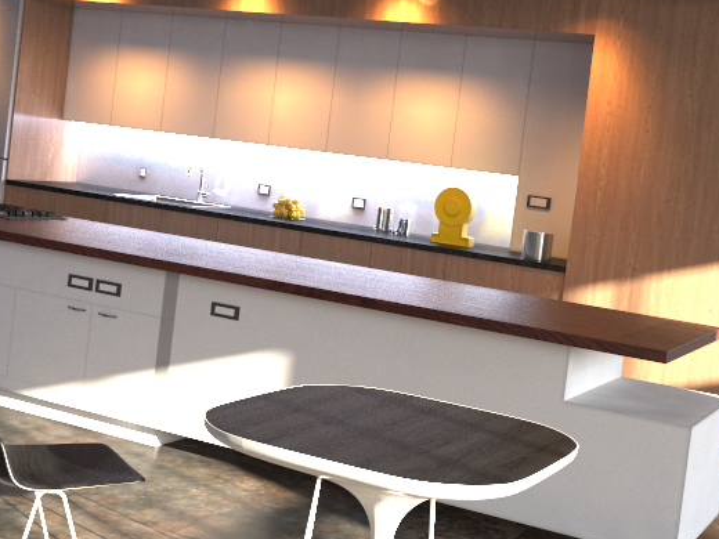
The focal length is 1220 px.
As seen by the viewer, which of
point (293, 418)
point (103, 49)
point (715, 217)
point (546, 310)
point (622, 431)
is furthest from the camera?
point (103, 49)

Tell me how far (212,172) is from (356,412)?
6.42 m

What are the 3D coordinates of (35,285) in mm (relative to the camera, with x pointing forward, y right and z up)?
(6482, -1706, -81)

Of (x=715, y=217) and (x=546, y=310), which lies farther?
(x=715, y=217)

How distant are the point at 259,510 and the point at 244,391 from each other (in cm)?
70

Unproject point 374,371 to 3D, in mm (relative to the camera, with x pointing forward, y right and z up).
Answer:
(5583, 67, -457)

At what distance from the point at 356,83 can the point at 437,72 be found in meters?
0.63

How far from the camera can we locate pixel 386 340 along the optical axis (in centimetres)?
555

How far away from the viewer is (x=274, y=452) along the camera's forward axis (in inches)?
108

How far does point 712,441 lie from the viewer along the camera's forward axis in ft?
17.7

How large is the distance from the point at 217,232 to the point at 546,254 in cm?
233

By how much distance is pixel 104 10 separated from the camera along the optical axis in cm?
953

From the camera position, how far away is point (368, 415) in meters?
3.18

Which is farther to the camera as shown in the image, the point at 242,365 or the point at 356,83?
the point at 356,83

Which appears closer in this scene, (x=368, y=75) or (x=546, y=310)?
(x=546, y=310)

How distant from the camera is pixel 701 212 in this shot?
6.94m

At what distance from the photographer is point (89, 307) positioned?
6320mm

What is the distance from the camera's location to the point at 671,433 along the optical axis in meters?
4.97

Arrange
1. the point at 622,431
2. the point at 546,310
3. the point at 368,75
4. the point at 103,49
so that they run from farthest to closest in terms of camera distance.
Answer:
the point at 103,49, the point at 368,75, the point at 546,310, the point at 622,431

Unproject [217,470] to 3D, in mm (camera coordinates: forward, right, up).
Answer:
(5936, -676, -958)

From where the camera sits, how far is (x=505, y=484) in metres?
2.67

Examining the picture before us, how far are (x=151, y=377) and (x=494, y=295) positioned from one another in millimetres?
1756

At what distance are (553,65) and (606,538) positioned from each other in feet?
12.1
